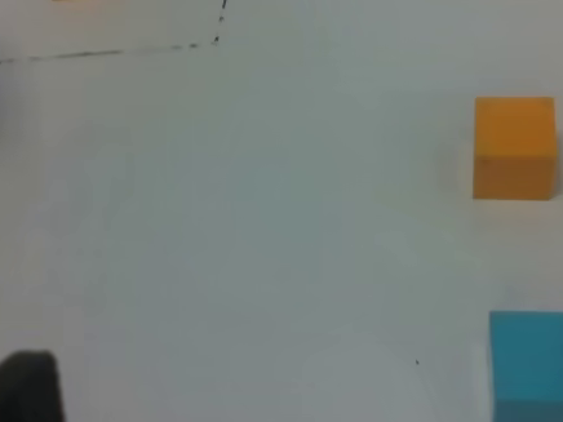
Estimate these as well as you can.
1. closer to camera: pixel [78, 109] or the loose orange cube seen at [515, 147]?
loose orange cube seen at [515, 147]
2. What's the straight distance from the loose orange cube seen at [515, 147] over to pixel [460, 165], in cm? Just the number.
4.7
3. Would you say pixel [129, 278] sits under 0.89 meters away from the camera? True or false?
True.
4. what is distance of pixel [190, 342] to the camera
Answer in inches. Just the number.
15.0
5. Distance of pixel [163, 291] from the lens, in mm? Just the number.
399
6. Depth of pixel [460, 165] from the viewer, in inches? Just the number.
16.4
